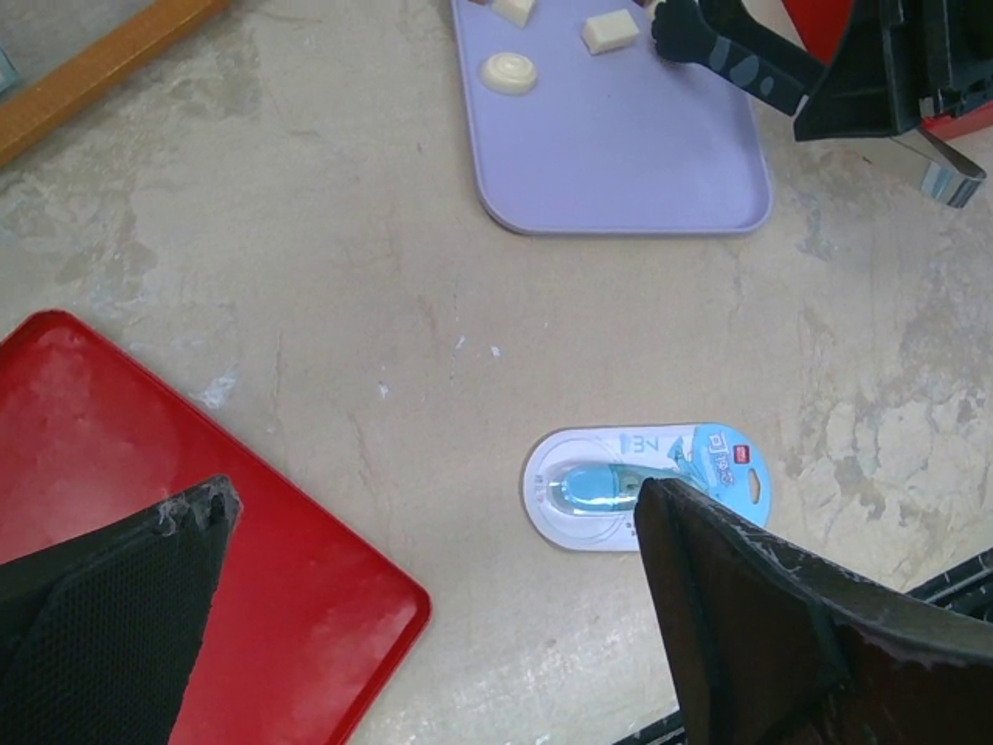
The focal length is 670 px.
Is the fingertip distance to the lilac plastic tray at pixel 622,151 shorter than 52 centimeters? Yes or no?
yes
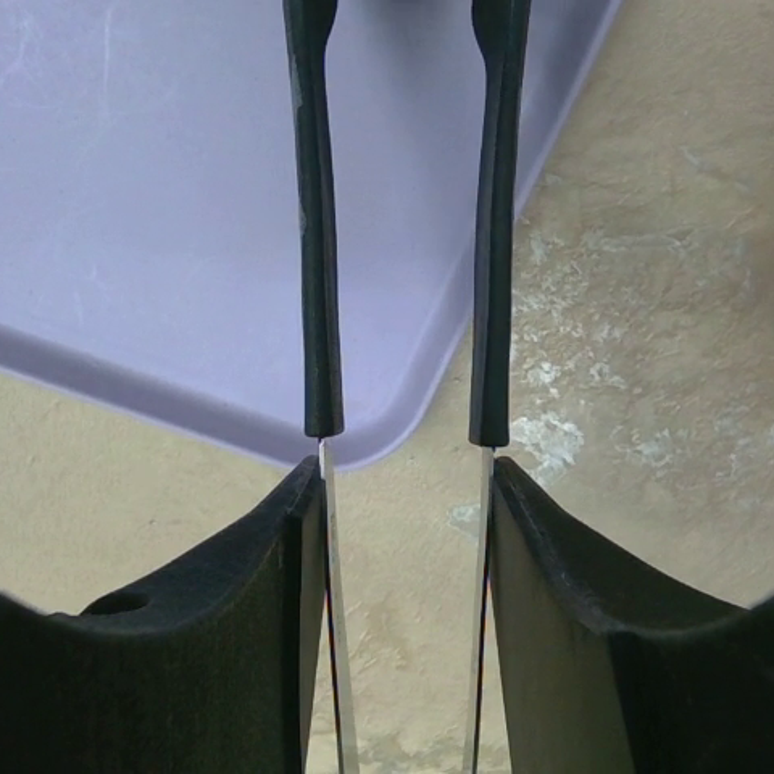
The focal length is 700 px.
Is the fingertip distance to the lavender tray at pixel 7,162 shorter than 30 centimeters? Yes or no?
yes
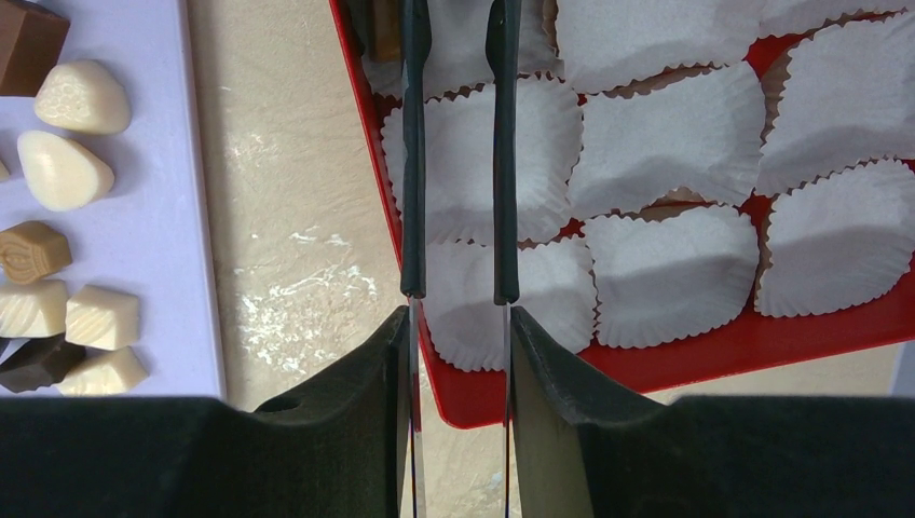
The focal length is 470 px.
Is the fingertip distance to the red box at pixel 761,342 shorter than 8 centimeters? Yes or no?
no
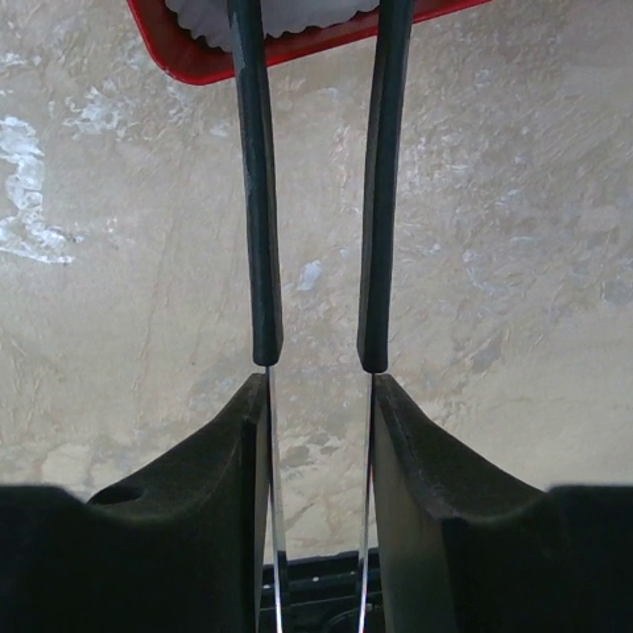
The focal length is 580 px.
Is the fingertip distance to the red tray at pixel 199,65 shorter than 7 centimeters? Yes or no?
no
